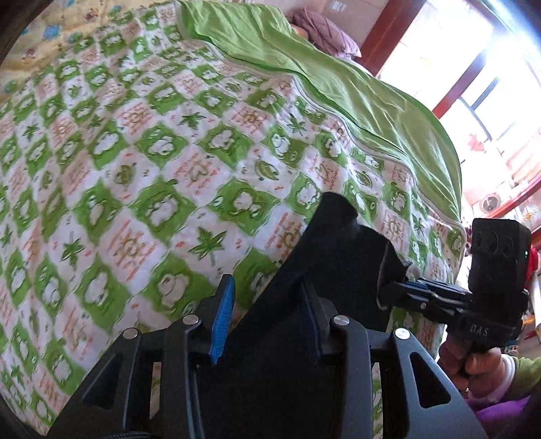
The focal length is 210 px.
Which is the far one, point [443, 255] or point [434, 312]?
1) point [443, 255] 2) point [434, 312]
1)
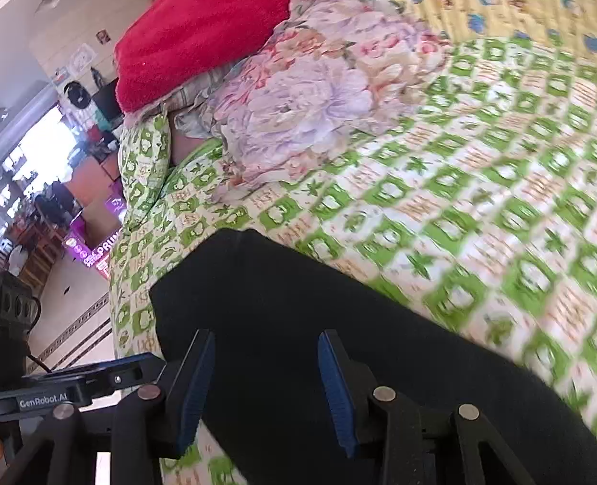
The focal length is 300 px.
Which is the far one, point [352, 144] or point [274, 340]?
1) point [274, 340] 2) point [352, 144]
2)
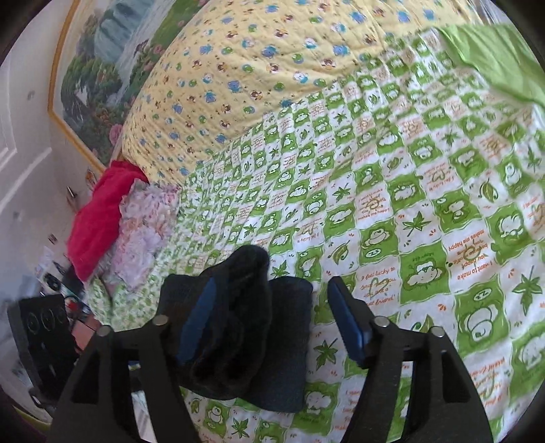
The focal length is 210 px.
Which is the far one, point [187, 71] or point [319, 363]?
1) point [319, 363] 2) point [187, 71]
2)
